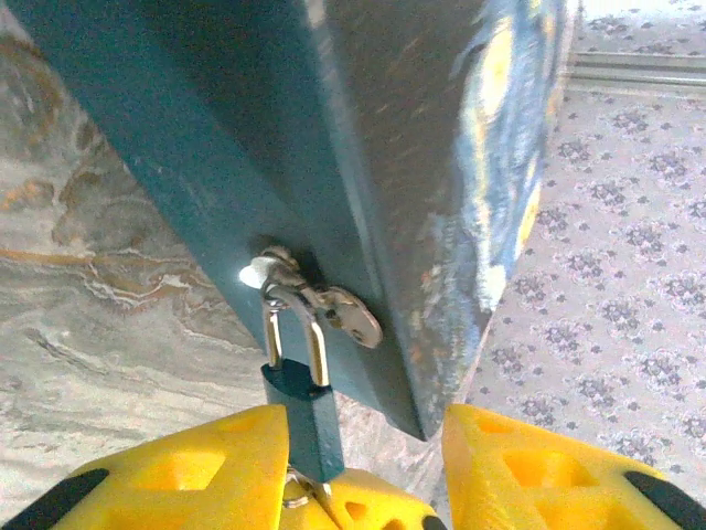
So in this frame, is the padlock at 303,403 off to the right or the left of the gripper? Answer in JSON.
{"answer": "left"}

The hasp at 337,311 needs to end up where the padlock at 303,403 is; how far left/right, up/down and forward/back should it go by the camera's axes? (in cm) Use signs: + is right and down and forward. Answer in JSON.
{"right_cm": -0.7, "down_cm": 2.1, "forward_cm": -0.1}

